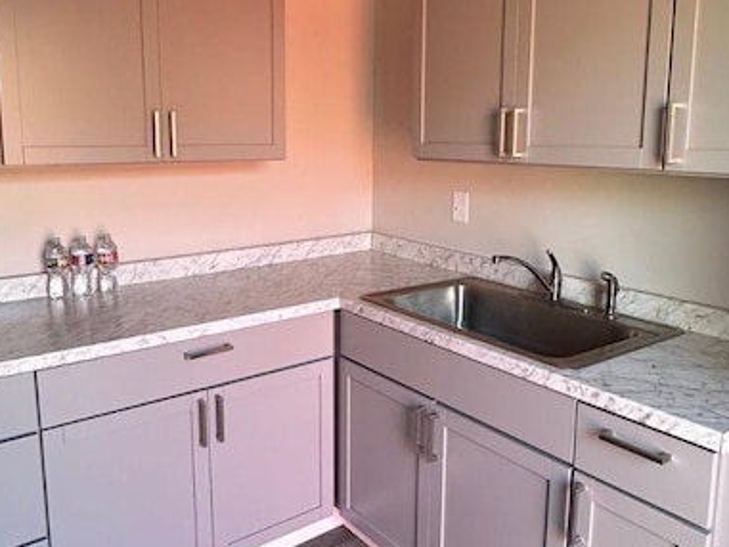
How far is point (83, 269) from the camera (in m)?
2.28
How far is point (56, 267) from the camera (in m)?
2.24
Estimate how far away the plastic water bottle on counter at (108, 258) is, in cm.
230.3
